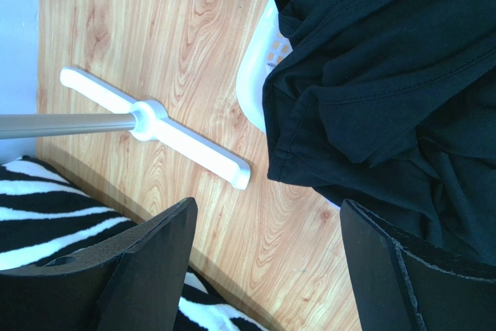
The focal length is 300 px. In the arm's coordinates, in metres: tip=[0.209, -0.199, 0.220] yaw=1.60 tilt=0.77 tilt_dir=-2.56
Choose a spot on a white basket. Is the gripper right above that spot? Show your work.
White basket: at (268, 48)
Spot straight below the gripper: (355, 146)
Error right in the image ≈ -0.055 m
Error up in the image ≈ 0.092 m
Image right, in the arm's axes = (cos(yaw), sin(yaw)) = (cos(1.60), sin(1.60)) = (-0.029, 1.000)
Image up, in the arm's axes = (-sin(yaw), cos(yaw)) = (-1.000, -0.029)
Move = error right × image right + error up × image up = -0.055 × (-0.029, 1.000) + 0.092 × (-1.000, -0.029) = (-0.090, -0.058) m
Goal = tip + move = (0.209, -0.199) + (-0.090, -0.058) = (0.119, -0.257) m
Length of the move = √((-0.090)² + (-0.058)²) = 0.107 m
Lined up (within 0.02 m)? 0.107 ≥ 0.02, so no
